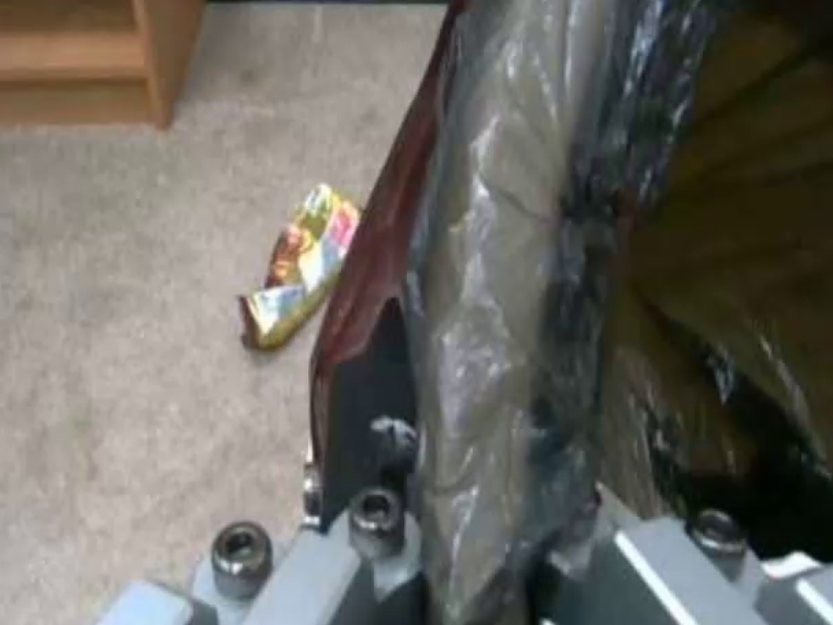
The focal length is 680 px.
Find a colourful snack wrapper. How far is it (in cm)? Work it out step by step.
Location: (311, 246)
Endpoints: (251, 346), (344, 199)
Span in pixels = √((344 − 251)² + (346 − 199)²) = 174 px
Actual span ≈ 18.0 cm
Depth = focal length × actual span ÷ span in pixels = 680 × 18.0 ÷ 174 = 70.3 cm
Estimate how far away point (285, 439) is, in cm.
59.0
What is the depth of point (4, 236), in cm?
76.2
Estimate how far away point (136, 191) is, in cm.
81.0
